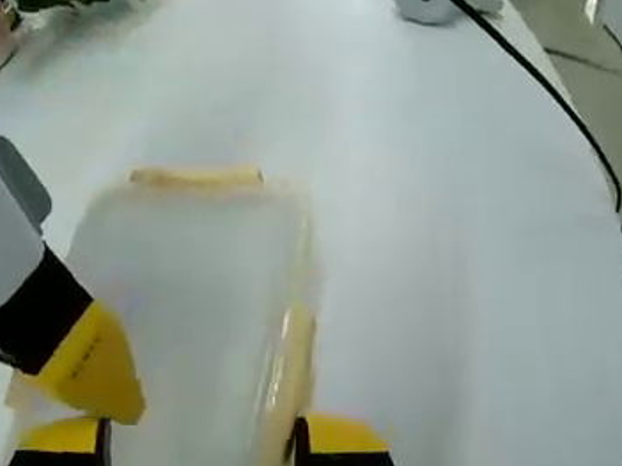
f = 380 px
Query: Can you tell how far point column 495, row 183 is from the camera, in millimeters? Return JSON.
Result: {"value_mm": 232}
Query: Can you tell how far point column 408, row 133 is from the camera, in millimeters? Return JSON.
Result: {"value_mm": 258}
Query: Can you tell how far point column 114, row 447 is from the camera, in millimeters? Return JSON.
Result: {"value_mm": 164}
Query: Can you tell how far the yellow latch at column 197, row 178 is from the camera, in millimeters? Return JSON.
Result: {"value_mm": 249}
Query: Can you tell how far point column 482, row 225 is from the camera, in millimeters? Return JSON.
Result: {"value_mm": 218}
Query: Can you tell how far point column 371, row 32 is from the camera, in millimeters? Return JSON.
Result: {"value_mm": 326}
